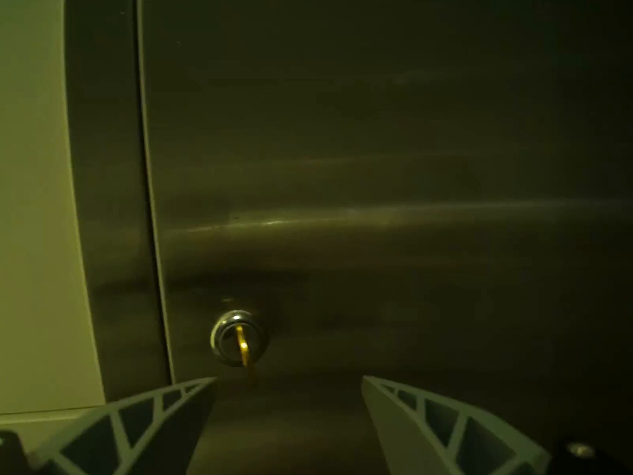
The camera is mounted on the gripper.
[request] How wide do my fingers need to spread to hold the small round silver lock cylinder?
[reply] roughly 2.1 cm
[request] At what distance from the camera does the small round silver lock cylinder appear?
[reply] Estimated at 14.0 cm.
